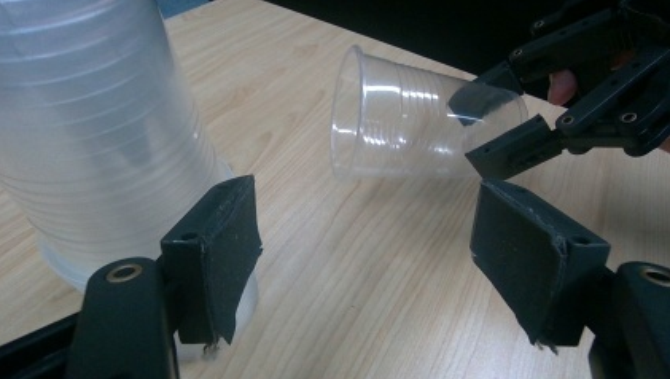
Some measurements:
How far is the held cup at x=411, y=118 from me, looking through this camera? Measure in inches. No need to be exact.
It's 7 in away.

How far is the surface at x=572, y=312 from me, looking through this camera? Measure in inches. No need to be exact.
It's 3 in away.

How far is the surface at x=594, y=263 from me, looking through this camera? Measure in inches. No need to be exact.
It's 3 in away.

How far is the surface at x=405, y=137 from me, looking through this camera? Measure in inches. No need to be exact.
It's 7 in away.

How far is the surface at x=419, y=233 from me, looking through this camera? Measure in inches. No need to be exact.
It's 10 in away.

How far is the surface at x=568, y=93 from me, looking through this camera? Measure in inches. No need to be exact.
It's 8 in away.

